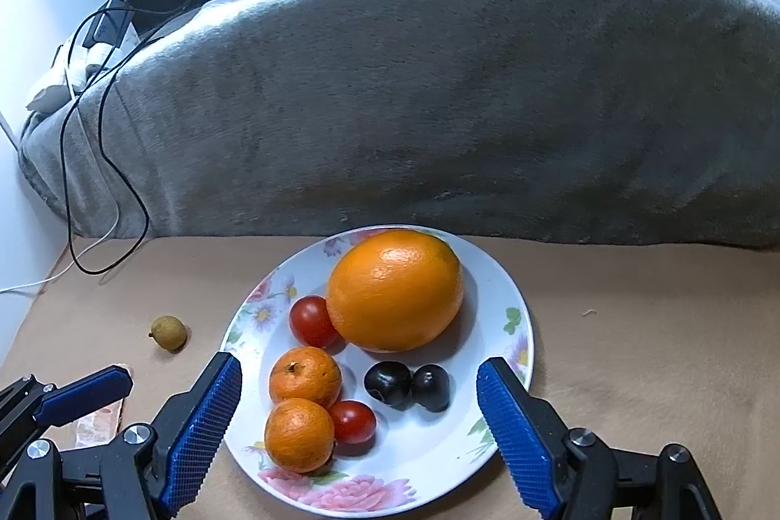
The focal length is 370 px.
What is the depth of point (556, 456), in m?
0.07
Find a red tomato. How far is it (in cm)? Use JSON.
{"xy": [355, 422], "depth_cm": 17.2}
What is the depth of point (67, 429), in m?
0.24
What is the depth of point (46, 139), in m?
0.30
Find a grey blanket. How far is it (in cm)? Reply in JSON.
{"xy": [527, 86], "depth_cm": 16.2}
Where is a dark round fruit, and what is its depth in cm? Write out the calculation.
Pixel: (389, 378)
Edges: (366, 373), (410, 389)
Apparent size = sqrt((410 - 366)^2 + (389 - 373)^2) = 47 px
Real size ≈ 2.4 cm
Depth = focal length * real size / apparent size = 370 * 2.4 / 47 = 18.9 cm
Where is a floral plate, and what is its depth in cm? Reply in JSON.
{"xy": [419, 455], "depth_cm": 15.9}
